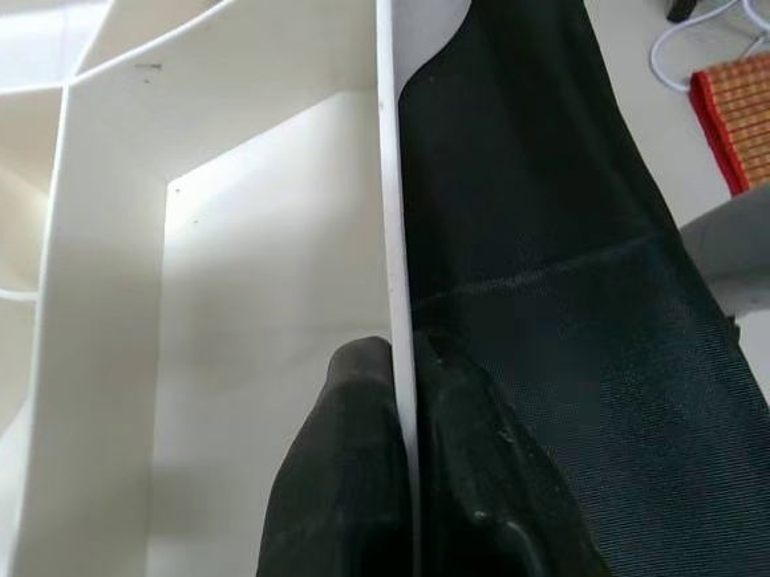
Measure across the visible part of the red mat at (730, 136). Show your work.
Physical size ≈ 20.8 cm
Endpoints: (730, 61), (730, 190)
Size in pixels = 190 − 61 = 129 px
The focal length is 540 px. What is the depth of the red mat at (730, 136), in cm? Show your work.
Depth = focal length × physical size / size in pixels = 540 × 20.8 / 129 = 87.1 cm
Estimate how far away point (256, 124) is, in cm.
15.3
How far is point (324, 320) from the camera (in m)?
0.137
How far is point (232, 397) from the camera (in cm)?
14.4
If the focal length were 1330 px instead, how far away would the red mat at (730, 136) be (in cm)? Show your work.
Depth = focal length × physical size / size in pixels = 1330 × 20.8 / 129 = 214.4 cm
